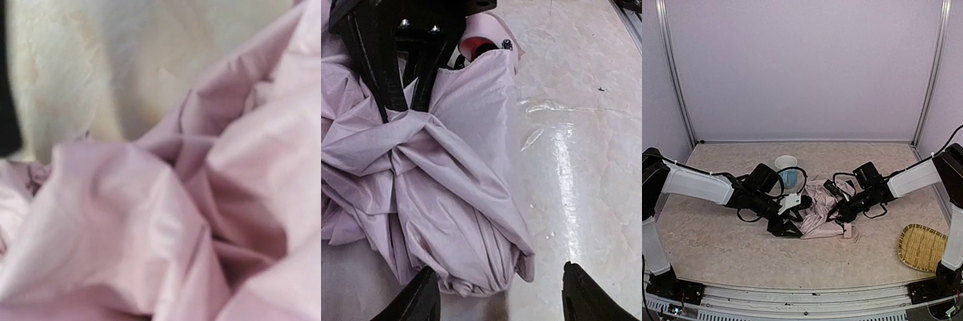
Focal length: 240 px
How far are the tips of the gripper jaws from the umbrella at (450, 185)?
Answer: approx. 1.8 inches
